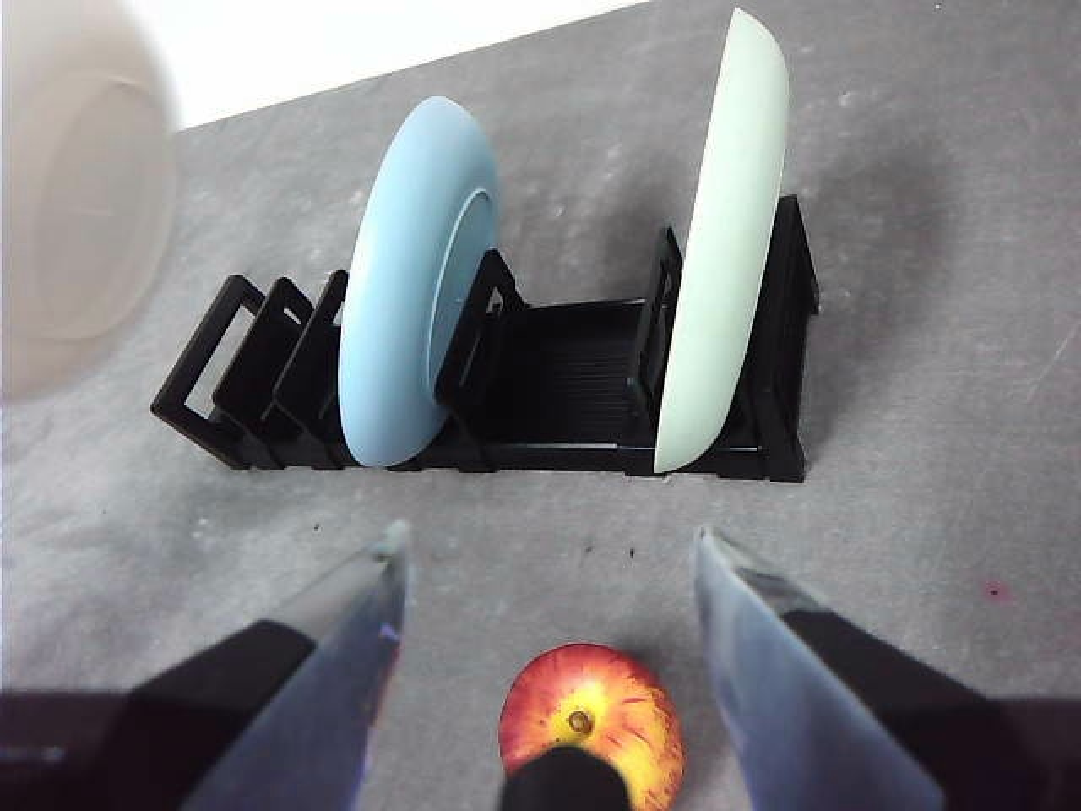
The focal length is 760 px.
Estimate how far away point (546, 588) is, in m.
0.399
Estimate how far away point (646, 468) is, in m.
0.408
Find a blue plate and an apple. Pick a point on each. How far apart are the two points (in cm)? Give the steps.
Blue plate: pixel (429, 220), depth ≈ 33.7 cm
Apple: pixel (583, 696), depth ≈ 29.6 cm
Gap in the image plane ≈ 20.6 cm
Depth gap = 33.7 - 29.6 = 4.1 cm
Distance = √(gap in the image plane² + depth gap²) = √(20.6² + 4.1²) = 21.0 cm
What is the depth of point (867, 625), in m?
0.326
